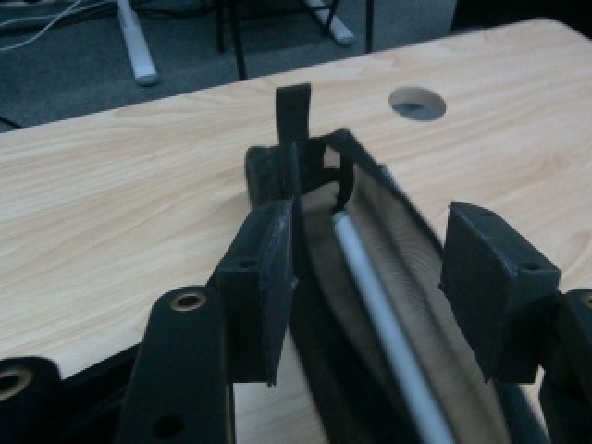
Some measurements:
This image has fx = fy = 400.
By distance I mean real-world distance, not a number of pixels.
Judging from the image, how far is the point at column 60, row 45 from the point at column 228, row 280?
approximately 1.84 m
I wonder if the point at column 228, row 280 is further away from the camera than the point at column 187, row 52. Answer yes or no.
no
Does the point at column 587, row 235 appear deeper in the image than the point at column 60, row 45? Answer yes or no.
no
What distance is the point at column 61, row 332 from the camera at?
approximately 0.22 m
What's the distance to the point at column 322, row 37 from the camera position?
approximately 1.55 m
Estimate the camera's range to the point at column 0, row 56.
approximately 1.51 m
